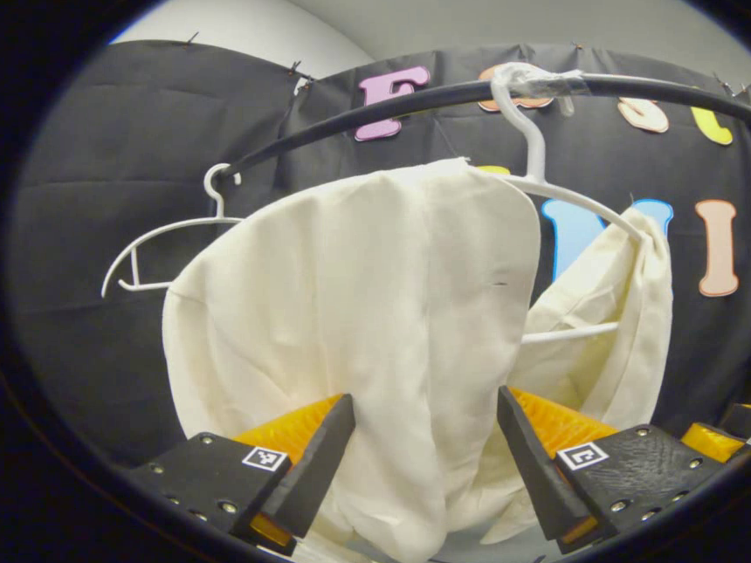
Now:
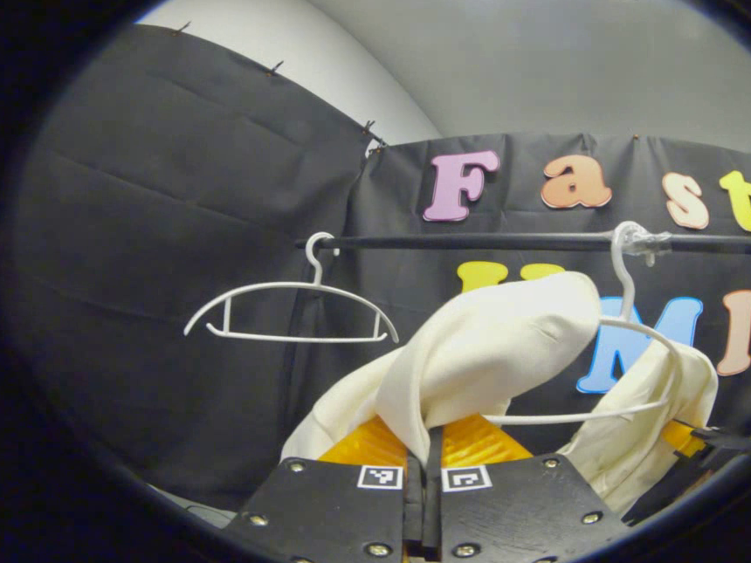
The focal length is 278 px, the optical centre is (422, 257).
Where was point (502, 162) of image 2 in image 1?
[433, 75]
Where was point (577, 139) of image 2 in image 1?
[514, 49]
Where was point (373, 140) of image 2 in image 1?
[301, 78]
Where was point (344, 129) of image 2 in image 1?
[267, 74]
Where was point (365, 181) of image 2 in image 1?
[294, 117]
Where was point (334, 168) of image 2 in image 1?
[260, 111]
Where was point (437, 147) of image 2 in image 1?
[364, 72]
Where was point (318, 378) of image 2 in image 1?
hidden
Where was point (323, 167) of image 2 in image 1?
[248, 112]
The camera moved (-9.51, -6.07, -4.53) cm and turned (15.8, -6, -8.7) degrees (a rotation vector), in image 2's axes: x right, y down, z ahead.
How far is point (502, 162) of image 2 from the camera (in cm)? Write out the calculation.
Same point in image 1: (433, 75)
Lens distortion: too large to triangulate
Depth ≈ 101.5 cm
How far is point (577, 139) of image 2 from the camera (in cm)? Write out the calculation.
Same point in image 1: (514, 49)
Lens distortion: too large to triangulate
Depth ≈ 91.2 cm
